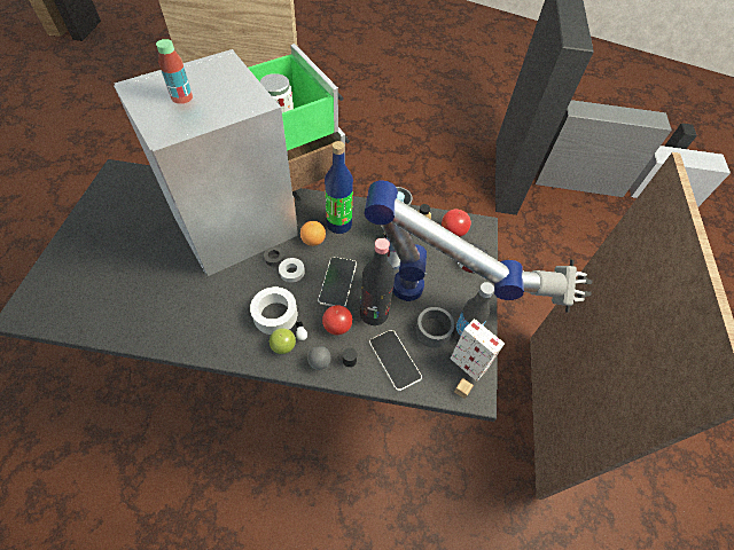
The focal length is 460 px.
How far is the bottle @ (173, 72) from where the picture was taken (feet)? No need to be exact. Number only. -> 3
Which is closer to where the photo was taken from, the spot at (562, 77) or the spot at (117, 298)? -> spot at (117, 298)
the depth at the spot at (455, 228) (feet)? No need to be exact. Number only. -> 4
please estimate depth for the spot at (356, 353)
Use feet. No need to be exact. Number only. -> 4
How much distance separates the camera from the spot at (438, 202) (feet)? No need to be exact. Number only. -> 8
